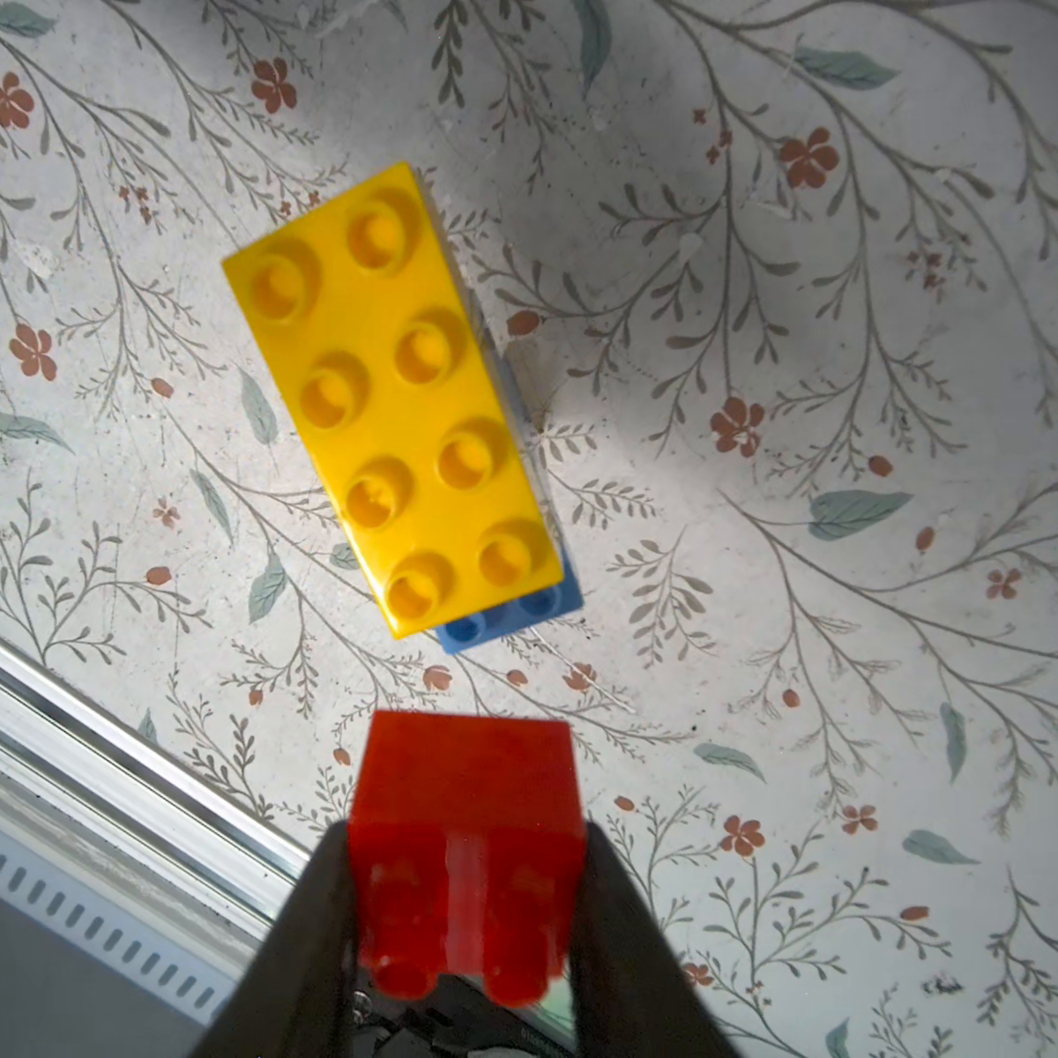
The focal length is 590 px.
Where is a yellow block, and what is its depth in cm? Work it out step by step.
Location: (346, 284)
Edges: (310, 452), (489, 368)
Span in the image = sqrt((489 - 310)**2 + (452 - 368)**2) = 198 px
Physical span ~ 3.1 cm
Depth = focal length * physical span / span in the image = 590 * 3.1 / 198 = 9.2 cm
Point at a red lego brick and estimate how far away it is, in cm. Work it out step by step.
Location: (469, 809)
Edges: (350, 852), (582, 866)
Span in the image = sqrt((582 - 350)**2 + (866 - 852)**2) = 232 px
Physical span ~ 3.2 cm
Depth = focal length * physical span / span in the image = 590 * 3.2 / 232 = 8.1 cm
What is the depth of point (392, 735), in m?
0.091
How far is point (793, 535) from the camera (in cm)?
21.1
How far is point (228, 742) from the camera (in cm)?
26.0
